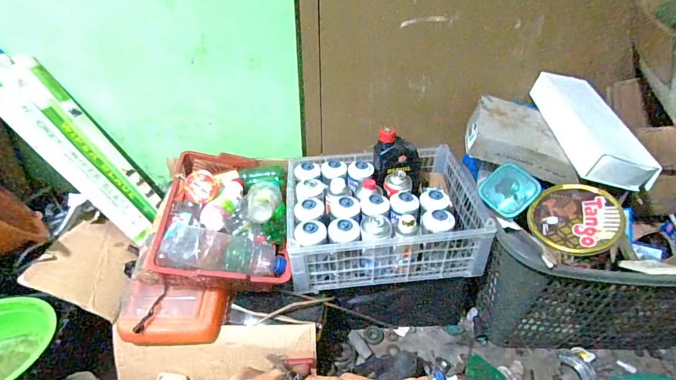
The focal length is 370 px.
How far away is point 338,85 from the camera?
2.972ft

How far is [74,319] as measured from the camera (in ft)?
2.442

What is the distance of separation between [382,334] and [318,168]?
17.57 inches

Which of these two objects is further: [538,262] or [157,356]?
[157,356]

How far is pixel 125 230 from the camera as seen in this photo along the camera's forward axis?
87.5cm

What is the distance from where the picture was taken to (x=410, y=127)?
97.5cm

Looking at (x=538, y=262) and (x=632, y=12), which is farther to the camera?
(x=632, y=12)

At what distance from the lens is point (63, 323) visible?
0.728 m

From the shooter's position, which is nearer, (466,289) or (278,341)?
(278,341)

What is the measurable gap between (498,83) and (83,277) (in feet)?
3.410

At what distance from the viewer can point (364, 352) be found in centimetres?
84.9

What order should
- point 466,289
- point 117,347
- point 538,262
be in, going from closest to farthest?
point 538,262 < point 117,347 < point 466,289

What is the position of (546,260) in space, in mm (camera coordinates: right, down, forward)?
(368, 124, 650)

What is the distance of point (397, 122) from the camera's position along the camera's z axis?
37.93 inches

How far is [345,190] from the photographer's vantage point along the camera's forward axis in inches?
33.77

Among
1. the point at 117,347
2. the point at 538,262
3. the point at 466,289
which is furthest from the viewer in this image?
the point at 466,289

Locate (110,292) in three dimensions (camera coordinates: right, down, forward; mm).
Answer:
(-497, 224, 804)

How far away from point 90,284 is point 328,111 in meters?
0.657

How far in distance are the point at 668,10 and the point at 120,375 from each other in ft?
4.629

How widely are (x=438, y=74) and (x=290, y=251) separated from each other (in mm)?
555

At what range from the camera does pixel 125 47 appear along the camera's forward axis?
0.830 metres

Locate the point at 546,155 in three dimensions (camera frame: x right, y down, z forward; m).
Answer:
(0.412, -0.069, 0.725)

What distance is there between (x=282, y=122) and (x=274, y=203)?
0.263m
